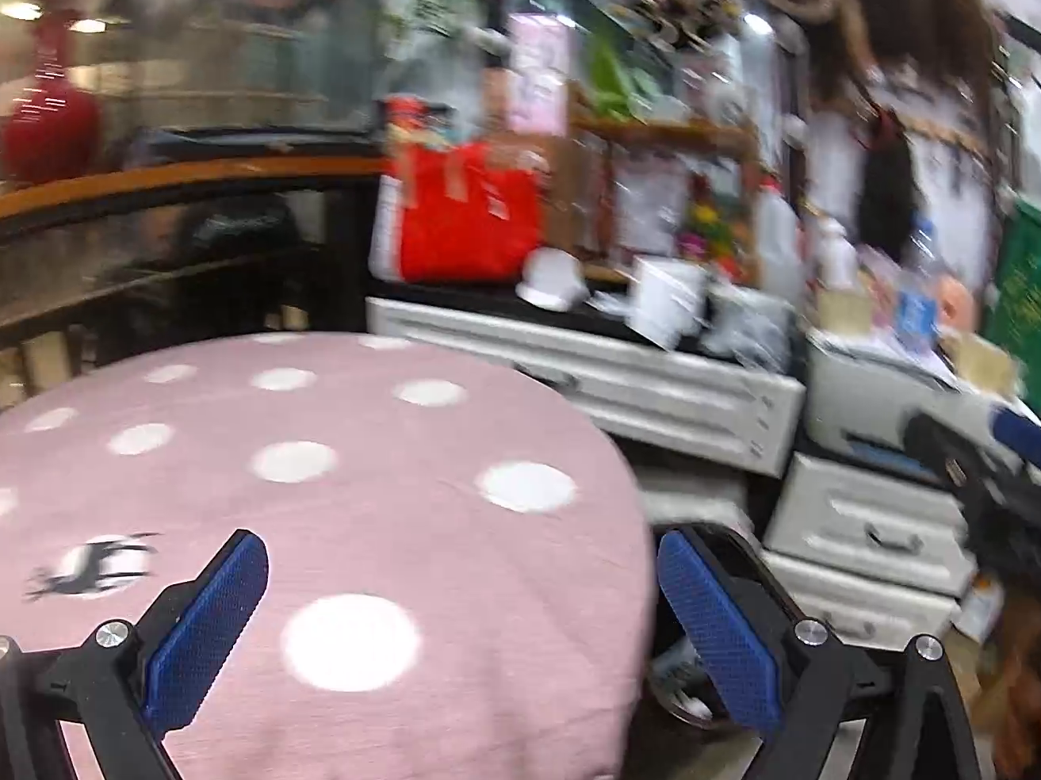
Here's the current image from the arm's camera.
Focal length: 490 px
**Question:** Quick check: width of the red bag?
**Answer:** about 0.32 m

